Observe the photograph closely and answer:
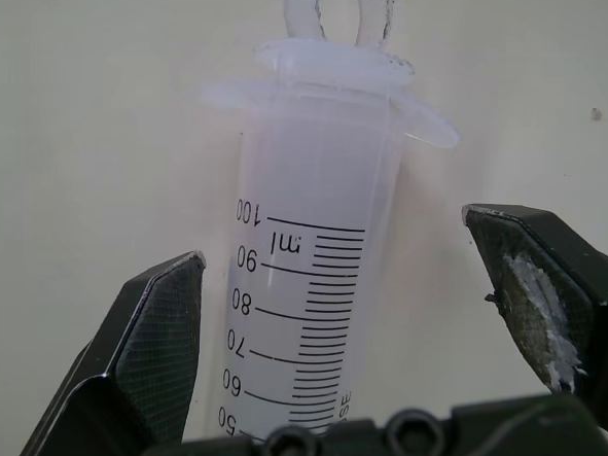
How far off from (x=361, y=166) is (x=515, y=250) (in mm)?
34

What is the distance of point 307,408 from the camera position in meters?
0.094

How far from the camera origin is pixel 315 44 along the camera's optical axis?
0.084 metres

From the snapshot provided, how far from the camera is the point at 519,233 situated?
3.03 inches

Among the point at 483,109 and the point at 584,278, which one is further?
the point at 483,109

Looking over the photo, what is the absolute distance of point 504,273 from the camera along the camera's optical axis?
0.085 m

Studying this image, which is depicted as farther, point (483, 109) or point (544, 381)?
point (483, 109)

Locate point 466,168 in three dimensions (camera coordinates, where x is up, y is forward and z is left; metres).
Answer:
(0.017, 0.114, -0.045)

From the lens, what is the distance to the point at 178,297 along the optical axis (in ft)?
0.292

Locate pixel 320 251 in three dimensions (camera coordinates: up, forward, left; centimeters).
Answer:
(-0.5, 8.7, -0.3)

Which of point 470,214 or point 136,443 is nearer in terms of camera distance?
point 136,443

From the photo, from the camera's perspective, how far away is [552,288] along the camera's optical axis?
0.069 meters

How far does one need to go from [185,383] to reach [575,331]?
0.072m

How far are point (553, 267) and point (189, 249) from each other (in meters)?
0.093

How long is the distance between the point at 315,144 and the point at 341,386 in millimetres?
56

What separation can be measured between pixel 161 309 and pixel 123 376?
1.8 cm

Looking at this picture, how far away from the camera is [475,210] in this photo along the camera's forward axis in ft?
0.320

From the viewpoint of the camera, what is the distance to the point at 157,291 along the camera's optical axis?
0.264ft

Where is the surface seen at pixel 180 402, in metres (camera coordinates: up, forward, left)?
(-0.035, 0.081, 0.024)

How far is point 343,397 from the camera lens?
97mm

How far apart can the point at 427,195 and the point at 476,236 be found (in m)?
0.020
